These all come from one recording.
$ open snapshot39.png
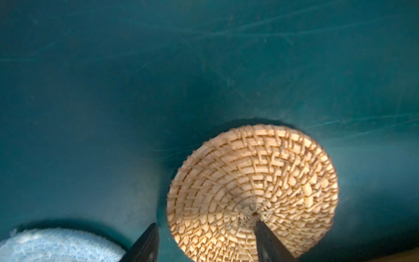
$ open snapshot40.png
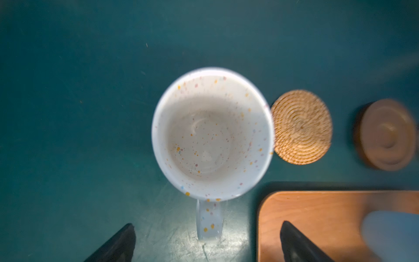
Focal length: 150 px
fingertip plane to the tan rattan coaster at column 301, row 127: 14.2 cm.
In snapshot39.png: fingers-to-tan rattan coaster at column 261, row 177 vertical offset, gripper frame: 3.4 cm up.
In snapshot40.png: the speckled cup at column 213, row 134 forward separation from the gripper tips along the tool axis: 11.9 cm.
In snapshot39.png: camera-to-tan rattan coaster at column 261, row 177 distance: 8.4 cm.
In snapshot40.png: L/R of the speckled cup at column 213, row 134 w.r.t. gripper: Right.
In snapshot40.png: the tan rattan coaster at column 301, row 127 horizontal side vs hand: Right.
